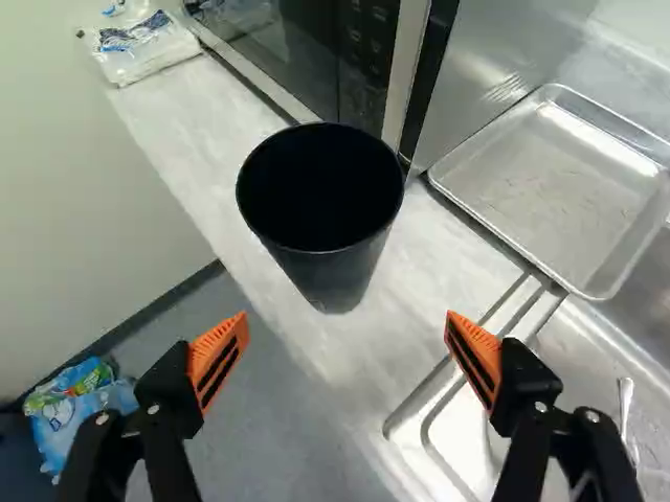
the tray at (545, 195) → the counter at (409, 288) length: 23 cm
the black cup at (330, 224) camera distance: 22 cm
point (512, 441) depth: 9 cm
